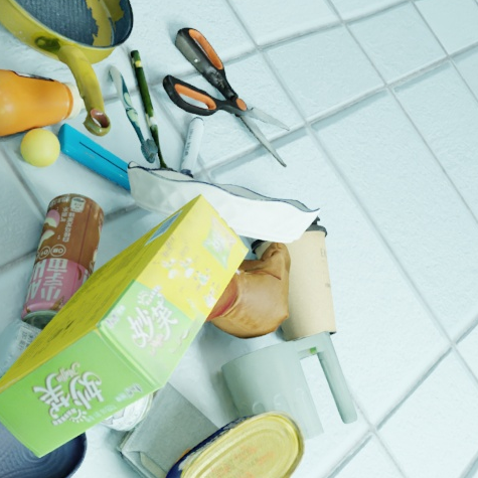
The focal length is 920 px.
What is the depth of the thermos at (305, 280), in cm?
108.8
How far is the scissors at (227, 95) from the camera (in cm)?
119.1
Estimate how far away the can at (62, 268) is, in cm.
89.9
